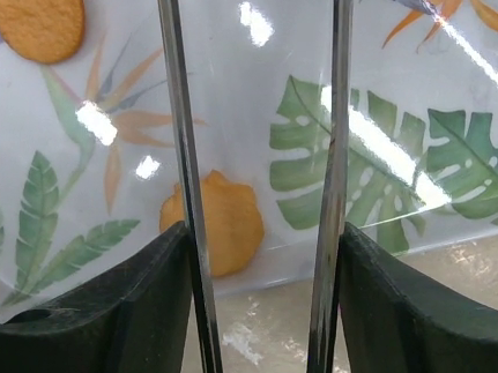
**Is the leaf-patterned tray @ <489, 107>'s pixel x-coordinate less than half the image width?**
no

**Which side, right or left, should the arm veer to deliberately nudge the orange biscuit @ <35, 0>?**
left

